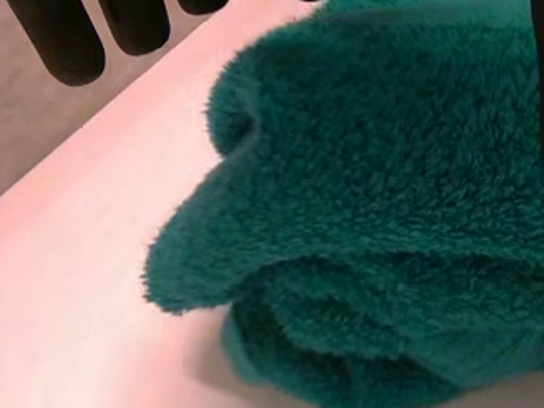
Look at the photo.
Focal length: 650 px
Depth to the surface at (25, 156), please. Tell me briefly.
Somewhere near 0.71 meters.
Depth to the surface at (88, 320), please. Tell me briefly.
Somewhere near 0.34 meters.
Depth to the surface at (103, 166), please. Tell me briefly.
Somewhere near 0.54 meters.
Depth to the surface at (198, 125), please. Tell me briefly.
Somewhere near 0.49 meters.
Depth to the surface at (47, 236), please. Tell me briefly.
Somewhere near 0.48 meters.
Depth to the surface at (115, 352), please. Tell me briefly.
Somewhere near 0.30 meters.
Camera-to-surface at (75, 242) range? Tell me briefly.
Its depth is about 0.43 meters.
